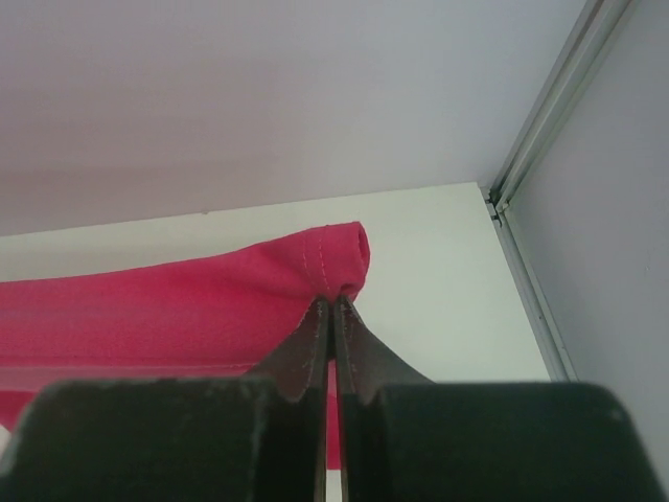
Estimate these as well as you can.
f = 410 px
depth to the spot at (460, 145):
22 inches
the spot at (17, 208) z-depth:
22 inches
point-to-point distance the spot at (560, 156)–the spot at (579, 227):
4 inches
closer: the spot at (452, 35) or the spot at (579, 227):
the spot at (452, 35)
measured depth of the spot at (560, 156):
20 inches
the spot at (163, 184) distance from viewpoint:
22 inches
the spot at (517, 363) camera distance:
19 inches
